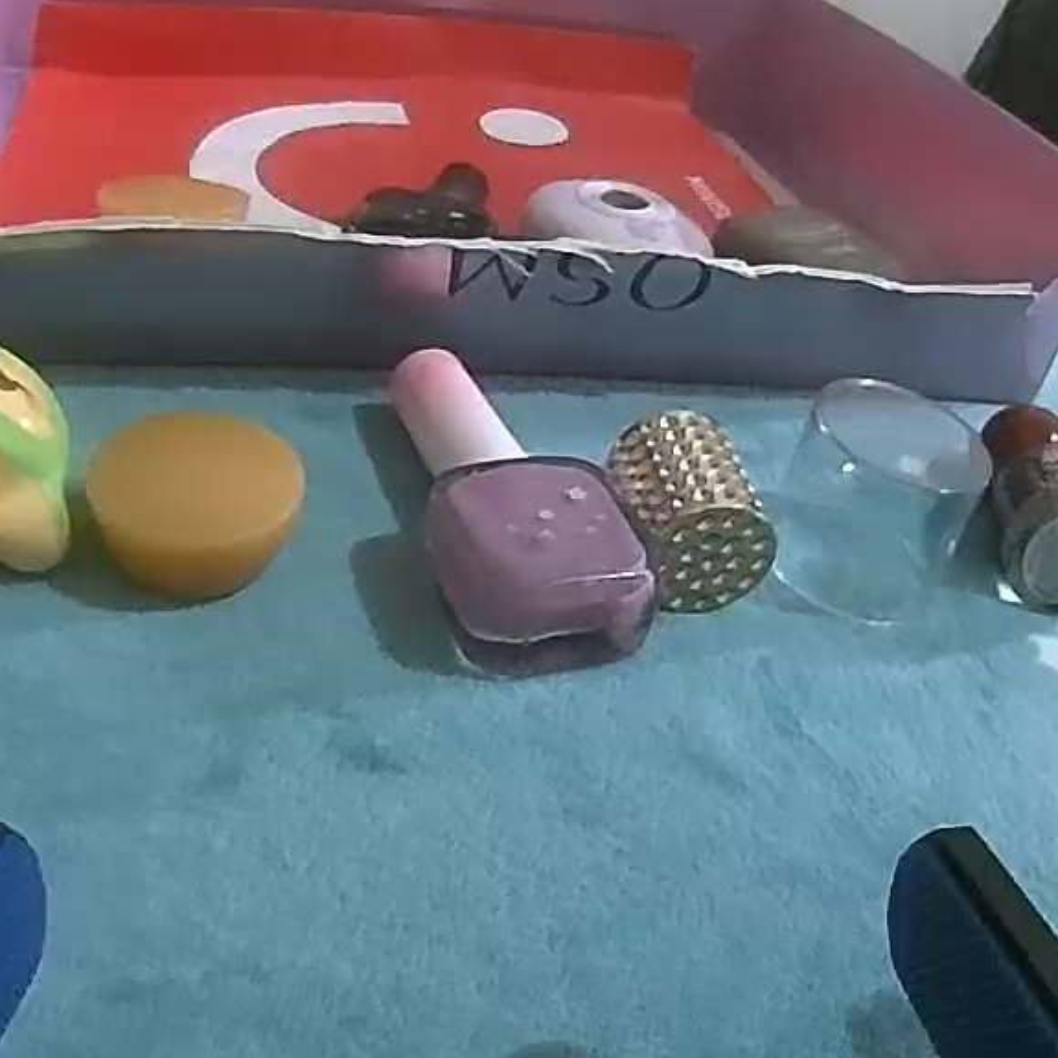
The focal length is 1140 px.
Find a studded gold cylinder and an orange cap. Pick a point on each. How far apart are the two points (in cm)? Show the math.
Studded gold cylinder: pixel (692, 516), depth ≈ 19.5 cm
Orange cap: pixel (195, 506), depth ≈ 18.4 cm
Difference in the image plane ≈ 8.4 cm
Depth difference = 19.5 - 18.4 = 1.1 cm
Total distance = sqrt(difference in the image plane^2 + depth difference^2) = sqrt(8.4^2 + 1.1^2) = 8.5 cm
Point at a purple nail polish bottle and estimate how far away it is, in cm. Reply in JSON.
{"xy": [527, 549], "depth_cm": 18.5}
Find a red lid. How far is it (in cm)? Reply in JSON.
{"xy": [1029, 435], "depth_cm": 24.0}
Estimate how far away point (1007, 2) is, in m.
1.383
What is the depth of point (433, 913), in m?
0.149
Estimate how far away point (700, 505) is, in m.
0.195
